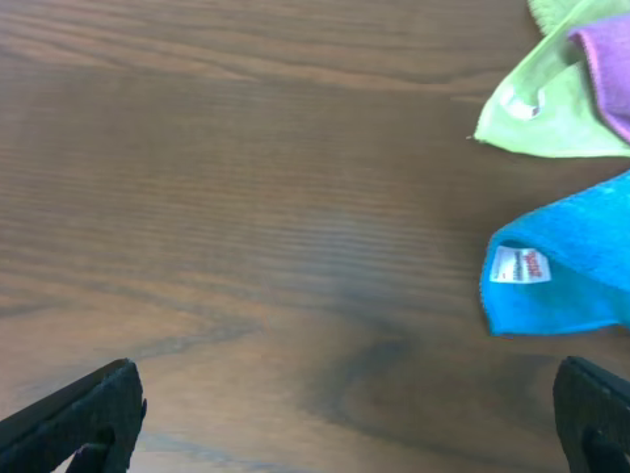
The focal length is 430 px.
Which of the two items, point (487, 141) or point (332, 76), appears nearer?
point (487, 141)

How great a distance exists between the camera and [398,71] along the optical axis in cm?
31.8

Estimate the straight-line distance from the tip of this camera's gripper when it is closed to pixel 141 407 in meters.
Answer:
0.048

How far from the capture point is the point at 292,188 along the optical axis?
0.891ft

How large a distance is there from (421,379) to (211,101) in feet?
0.753

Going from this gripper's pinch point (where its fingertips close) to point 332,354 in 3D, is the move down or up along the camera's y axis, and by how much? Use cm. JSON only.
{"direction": "down", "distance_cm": 2.7}

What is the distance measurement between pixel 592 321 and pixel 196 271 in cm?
22.2

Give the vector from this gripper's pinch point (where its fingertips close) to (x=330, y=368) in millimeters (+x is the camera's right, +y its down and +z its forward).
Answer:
(2, 34, 126)

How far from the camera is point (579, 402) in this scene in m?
0.079

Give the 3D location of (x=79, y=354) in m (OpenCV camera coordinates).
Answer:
(-0.121, 0.061, 0.227)

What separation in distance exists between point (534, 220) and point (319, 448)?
170 mm

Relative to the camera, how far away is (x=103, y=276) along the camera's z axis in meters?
0.246

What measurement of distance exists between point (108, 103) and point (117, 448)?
0.898 feet

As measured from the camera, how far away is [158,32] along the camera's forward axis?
0.338 metres

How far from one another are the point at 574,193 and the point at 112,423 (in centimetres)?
28.2

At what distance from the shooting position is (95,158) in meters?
0.284

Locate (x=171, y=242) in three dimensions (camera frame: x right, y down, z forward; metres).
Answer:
(-0.084, 0.003, 0.255)

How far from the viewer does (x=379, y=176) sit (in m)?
0.274

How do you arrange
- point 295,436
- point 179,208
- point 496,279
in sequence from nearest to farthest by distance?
point 295,436
point 496,279
point 179,208

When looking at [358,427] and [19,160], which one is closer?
[358,427]

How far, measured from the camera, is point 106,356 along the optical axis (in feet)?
0.742

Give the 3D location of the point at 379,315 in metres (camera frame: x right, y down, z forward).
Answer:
(0.036, 0.044, 0.233)

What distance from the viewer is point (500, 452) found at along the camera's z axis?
0.201 meters

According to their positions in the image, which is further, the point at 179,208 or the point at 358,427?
the point at 179,208

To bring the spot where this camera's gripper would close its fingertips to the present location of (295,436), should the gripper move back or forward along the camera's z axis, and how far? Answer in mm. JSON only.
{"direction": "forward", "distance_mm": 112}

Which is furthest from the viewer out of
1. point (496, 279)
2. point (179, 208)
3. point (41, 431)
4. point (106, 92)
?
point (106, 92)

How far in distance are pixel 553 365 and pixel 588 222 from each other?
0.083 metres
